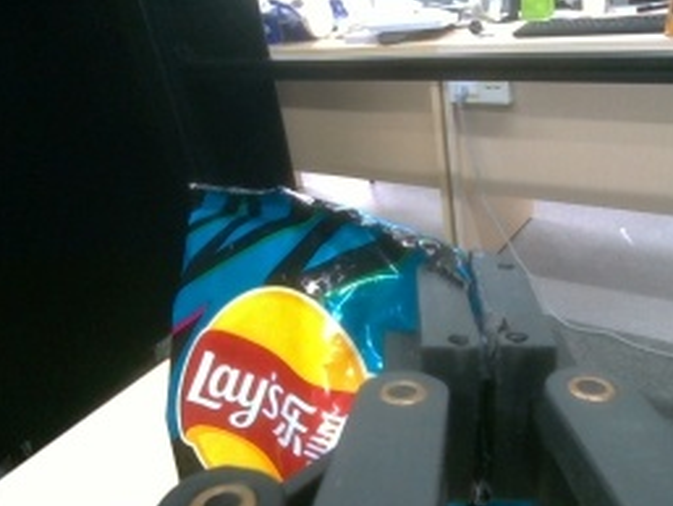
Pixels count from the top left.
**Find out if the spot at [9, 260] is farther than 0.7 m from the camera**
Yep.

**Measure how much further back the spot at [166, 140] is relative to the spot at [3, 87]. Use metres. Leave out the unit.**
0.23

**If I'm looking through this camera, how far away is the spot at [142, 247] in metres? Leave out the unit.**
1.40

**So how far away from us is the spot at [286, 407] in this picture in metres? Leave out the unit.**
0.13

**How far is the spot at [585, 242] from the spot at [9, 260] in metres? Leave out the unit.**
1.64

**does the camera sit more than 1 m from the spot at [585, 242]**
Yep.

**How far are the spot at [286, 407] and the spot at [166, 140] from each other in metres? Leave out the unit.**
1.32

